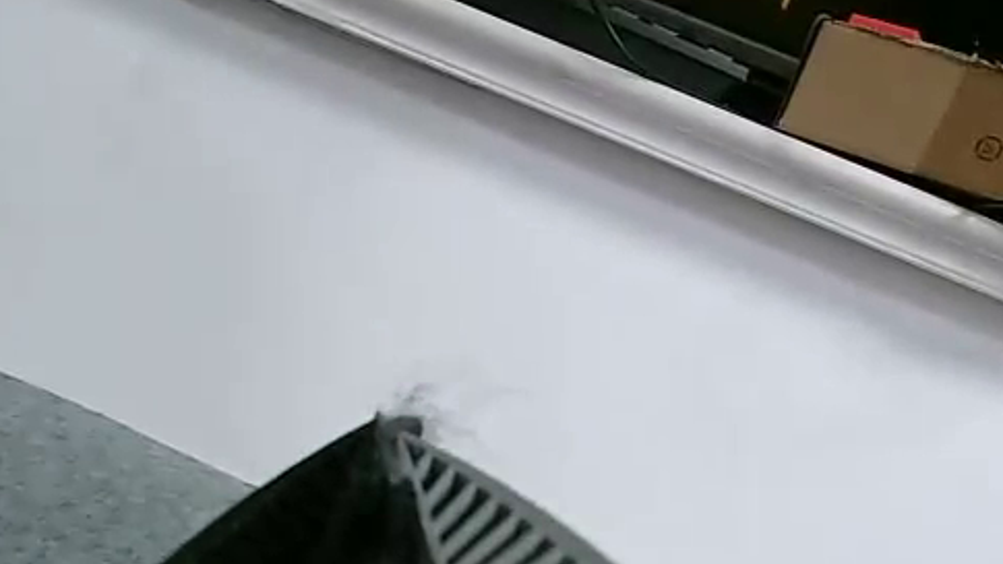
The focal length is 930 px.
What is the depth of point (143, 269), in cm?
47.6
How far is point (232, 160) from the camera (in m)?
0.458
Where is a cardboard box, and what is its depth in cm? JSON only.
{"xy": [985, 129], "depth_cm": 42.1}
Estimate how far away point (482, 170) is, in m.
0.443
